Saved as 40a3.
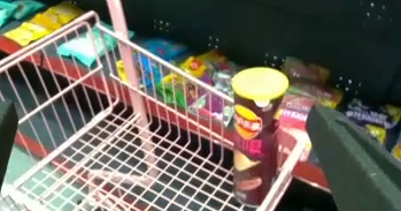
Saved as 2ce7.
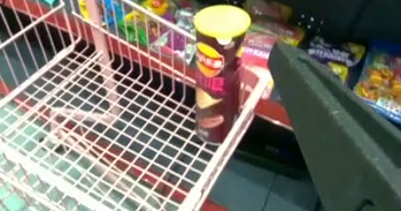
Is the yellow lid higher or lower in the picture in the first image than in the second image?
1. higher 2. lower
2
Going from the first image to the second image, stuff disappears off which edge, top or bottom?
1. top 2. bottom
1
